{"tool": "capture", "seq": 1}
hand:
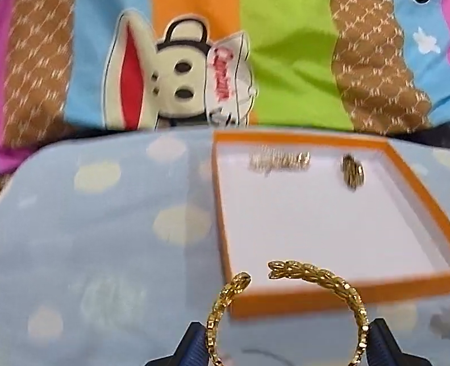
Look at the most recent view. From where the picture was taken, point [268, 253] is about 27.2 cm away.
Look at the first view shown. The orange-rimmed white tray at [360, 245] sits 28.5 cm from the camera.
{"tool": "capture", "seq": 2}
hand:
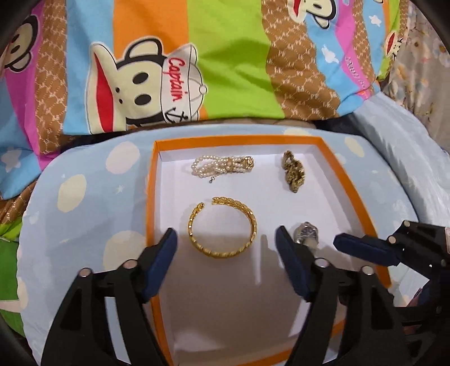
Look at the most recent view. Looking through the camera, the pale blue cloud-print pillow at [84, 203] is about 14.4 cm away.
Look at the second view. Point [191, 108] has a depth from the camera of 26.0 cm.
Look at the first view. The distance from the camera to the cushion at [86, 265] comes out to 25.6 cm.
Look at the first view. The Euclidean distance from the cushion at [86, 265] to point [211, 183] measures 14.4 cm.
